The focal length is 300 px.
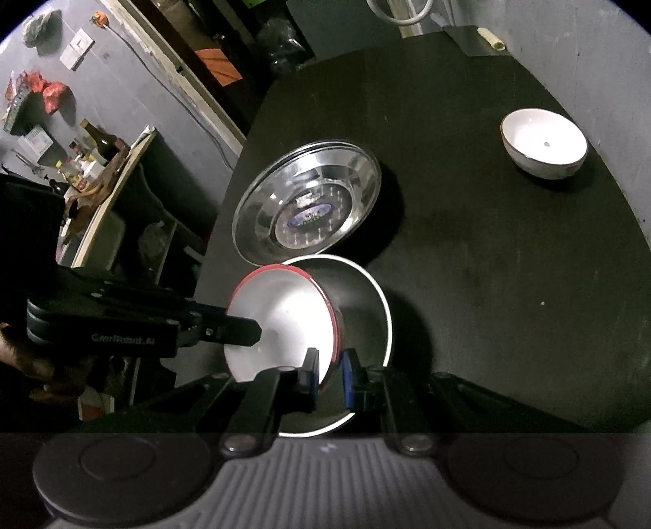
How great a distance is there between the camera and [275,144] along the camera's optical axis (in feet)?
1.416

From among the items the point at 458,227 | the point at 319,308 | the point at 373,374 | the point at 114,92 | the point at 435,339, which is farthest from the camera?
the point at 114,92

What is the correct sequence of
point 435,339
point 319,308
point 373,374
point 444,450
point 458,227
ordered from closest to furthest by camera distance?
point 444,450
point 373,374
point 319,308
point 435,339
point 458,227

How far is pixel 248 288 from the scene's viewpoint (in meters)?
0.185

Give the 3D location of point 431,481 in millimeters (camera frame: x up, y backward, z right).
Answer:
(-35, -43, 18)

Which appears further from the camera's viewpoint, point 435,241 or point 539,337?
point 435,241

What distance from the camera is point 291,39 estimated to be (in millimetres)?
1321

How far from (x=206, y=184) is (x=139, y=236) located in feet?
1.239

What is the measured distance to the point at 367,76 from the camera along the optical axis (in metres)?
0.431

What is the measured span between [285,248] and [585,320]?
0.902 ft

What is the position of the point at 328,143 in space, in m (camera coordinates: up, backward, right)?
(0.159, -0.313, -0.003)

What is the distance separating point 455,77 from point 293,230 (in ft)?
1.096

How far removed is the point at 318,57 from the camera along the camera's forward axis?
1016 mm

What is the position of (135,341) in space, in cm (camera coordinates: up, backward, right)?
(-2.7, -12.4, -9.6)

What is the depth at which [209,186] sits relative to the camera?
120.3 cm

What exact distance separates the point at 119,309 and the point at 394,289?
19.5 cm

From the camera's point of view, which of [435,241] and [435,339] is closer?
[435,339]

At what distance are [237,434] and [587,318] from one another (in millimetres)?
232

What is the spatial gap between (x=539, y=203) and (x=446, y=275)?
11.5 cm

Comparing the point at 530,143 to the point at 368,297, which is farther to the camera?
the point at 530,143

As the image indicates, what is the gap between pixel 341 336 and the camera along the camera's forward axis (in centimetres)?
15.2

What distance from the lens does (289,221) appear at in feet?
1.040

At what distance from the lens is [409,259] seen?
9.72 inches
